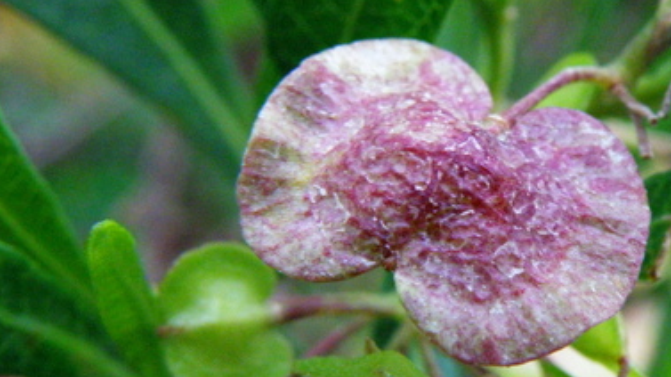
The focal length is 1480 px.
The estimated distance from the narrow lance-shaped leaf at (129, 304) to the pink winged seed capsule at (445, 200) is 0.7 inches.
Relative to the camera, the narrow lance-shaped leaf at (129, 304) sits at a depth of 3.0 inches.
